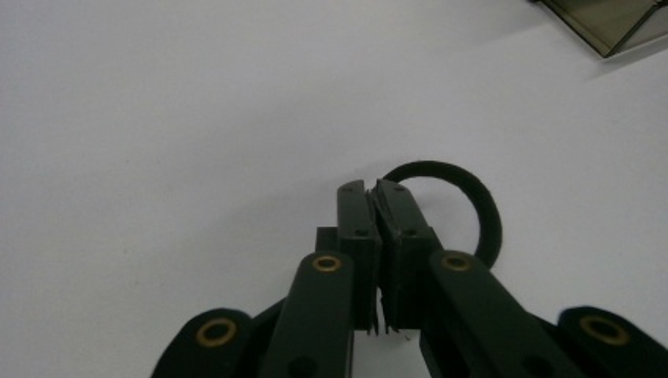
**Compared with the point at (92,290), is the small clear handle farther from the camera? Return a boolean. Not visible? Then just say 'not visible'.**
not visible

